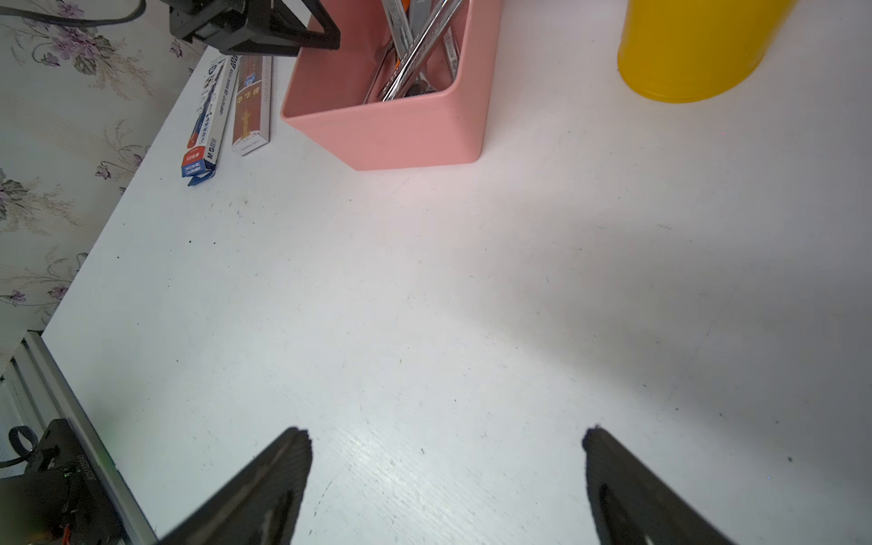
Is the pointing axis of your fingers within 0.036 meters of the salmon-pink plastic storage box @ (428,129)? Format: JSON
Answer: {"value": false}
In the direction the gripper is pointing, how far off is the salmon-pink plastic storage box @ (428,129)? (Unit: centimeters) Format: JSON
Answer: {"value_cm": 19.4}
